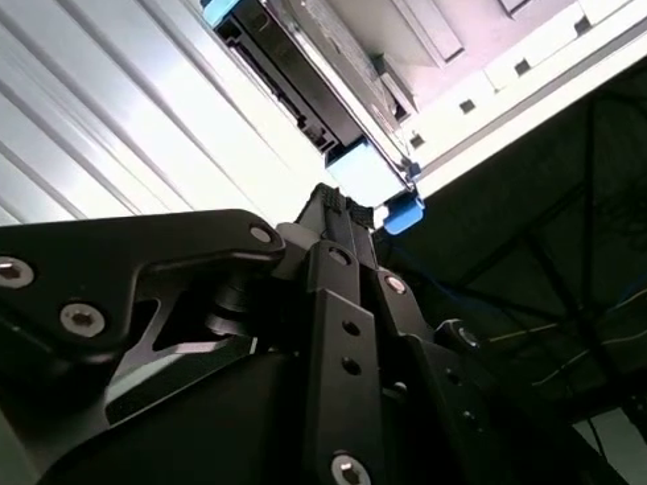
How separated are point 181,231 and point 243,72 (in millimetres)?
271

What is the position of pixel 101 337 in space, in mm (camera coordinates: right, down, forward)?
(-30, 13, 69)

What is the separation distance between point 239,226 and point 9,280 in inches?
1.92

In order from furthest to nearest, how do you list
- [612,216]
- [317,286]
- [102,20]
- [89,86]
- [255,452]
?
[612,216] → [89,86] → [102,20] → [317,286] → [255,452]

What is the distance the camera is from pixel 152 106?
0.356m

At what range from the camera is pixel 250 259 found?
10.4 cm

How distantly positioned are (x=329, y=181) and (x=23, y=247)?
31.6 cm

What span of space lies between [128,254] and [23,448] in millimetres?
34

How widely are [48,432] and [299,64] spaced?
15.6 cm

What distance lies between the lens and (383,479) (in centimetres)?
6.6

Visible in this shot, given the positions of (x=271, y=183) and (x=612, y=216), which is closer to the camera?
(x=271, y=183)

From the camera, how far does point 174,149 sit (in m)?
0.373

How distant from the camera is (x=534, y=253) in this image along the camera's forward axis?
1.323 metres

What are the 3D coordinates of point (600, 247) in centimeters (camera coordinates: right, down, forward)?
(69.6, 1.4, 134.3)

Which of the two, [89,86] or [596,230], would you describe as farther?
[596,230]

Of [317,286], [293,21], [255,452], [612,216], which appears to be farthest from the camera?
[612,216]

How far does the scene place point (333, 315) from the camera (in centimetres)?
9.4

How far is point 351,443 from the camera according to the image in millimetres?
69

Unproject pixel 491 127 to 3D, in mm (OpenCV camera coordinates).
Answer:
(114, -78, 362)

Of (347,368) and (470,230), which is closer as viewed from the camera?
(347,368)

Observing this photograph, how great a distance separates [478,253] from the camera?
135.4cm

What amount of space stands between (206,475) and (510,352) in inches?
62.75

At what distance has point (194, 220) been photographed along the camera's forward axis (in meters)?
0.103
